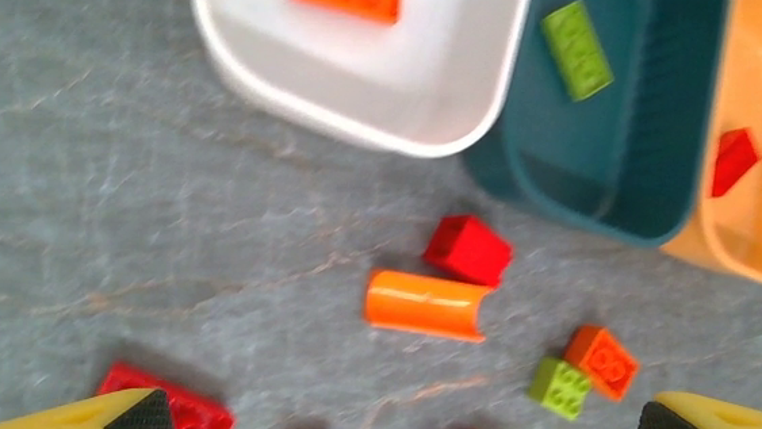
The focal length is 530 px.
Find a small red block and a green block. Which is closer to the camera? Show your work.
Small red block: pixel (466, 248), depth ≈ 31.5 cm
Green block: pixel (561, 389), depth ≈ 36.0 cm
Comparison: 31.5 < 36.0
Closer to the camera: small red block
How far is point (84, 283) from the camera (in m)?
0.26
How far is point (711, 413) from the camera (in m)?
0.08
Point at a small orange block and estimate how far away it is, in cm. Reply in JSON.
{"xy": [602, 362], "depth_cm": 37.7}
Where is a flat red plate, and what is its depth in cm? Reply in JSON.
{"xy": [190, 416], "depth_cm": 25.9}
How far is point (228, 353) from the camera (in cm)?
28.5
